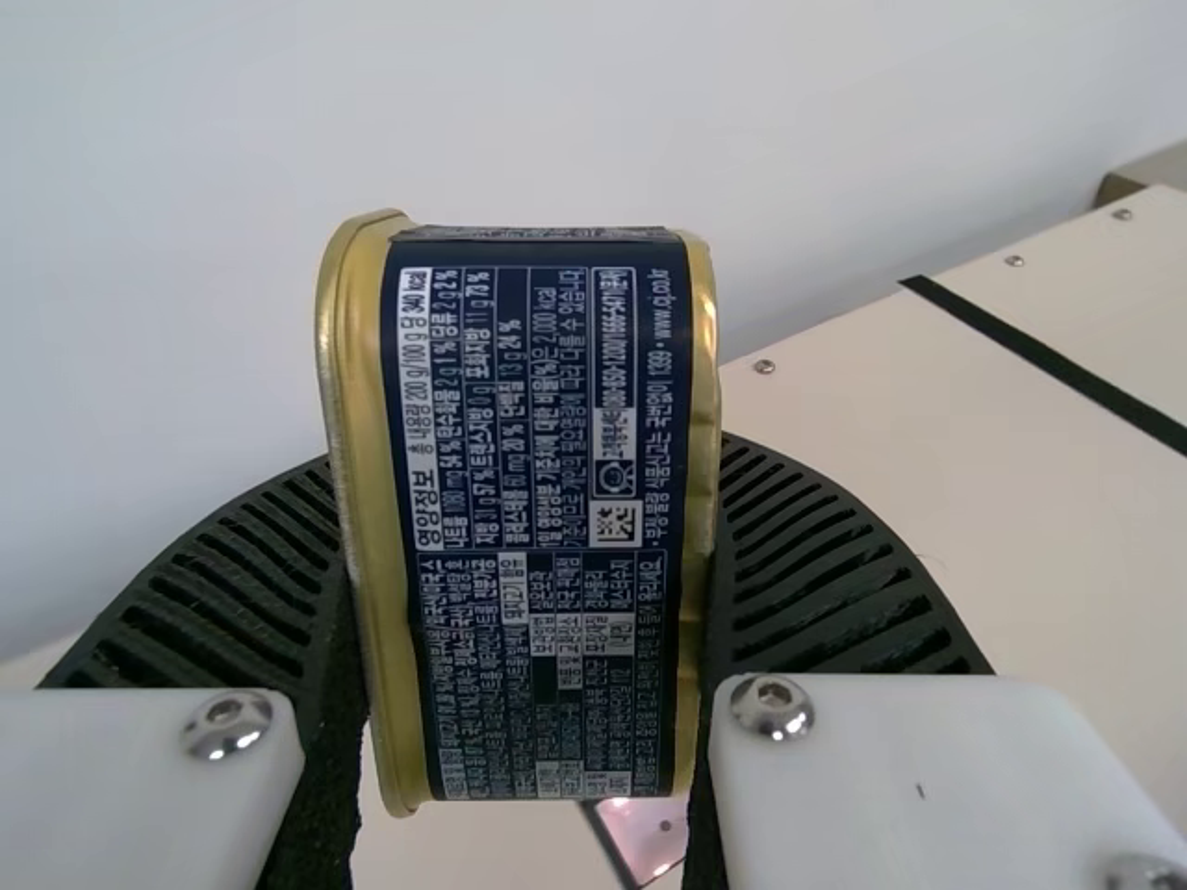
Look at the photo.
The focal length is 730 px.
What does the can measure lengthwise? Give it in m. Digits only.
0.082
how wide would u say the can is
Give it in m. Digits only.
0.048
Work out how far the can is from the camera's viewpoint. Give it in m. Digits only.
0.095
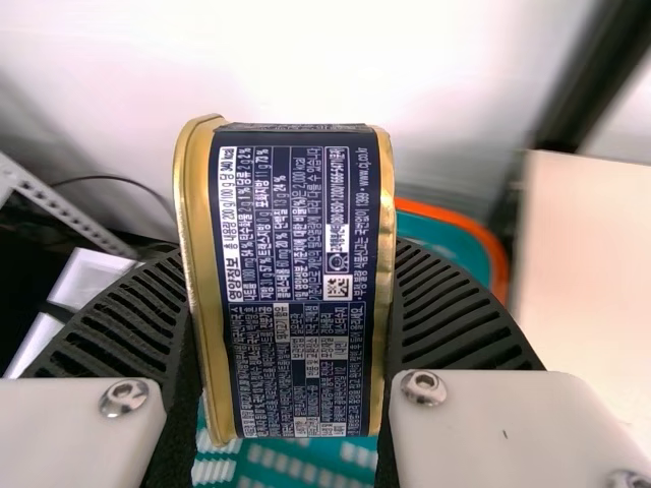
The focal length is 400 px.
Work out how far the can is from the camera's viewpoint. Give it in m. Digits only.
0.094
